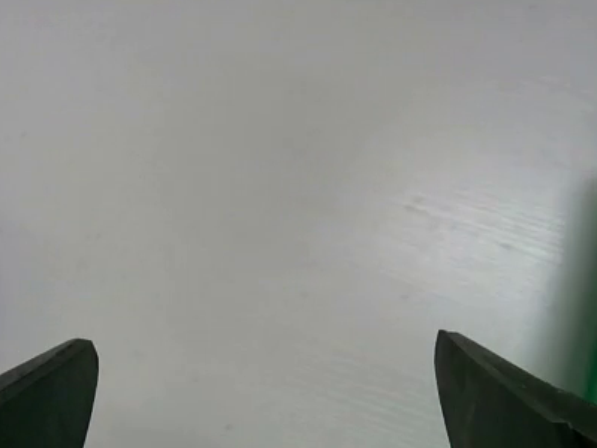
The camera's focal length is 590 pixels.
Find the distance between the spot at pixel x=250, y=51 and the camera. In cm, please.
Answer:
39.3 cm
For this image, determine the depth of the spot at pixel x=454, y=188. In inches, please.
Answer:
14.2 in
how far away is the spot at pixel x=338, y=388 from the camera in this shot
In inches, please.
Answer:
13.4 in
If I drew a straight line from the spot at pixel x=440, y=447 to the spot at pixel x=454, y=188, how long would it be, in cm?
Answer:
15.2 cm
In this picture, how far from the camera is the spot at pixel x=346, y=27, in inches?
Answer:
15.4 in
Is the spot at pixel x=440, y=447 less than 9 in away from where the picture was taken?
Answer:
No
